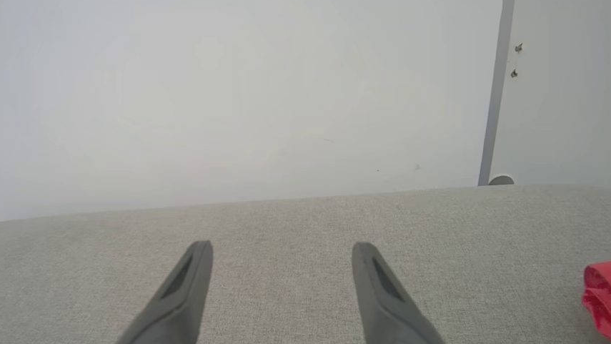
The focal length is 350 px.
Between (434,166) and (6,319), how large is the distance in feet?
2.00

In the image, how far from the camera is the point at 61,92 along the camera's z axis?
58.3cm

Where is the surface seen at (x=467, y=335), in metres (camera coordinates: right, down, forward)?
(0.111, 0.113, 0.246)

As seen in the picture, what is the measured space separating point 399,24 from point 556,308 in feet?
1.34

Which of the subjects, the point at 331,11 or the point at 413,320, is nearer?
the point at 413,320

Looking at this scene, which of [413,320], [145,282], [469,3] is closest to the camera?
[413,320]

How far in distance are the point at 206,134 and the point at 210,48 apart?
0.465 ft

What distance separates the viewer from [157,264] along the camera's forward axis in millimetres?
353

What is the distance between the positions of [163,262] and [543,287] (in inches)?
13.43

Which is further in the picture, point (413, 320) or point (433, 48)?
point (433, 48)

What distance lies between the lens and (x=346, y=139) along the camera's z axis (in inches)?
23.70

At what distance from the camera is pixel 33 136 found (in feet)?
2.04

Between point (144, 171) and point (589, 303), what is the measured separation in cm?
64.2

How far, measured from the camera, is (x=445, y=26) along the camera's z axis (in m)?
0.52

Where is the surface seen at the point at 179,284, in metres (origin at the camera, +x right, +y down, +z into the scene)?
(-0.032, 0.029, 0.085)

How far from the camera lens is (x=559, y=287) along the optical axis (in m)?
0.28

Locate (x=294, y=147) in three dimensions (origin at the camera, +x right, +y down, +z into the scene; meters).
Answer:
(-0.019, -0.041, 0.613)

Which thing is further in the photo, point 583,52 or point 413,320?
point 583,52

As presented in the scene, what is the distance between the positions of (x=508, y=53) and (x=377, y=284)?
1.846ft

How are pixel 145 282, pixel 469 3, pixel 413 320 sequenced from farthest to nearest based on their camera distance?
pixel 469 3
pixel 145 282
pixel 413 320

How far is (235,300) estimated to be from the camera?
0.29 metres

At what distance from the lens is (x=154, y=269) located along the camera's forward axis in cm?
34.4

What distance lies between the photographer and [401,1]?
0.51 metres
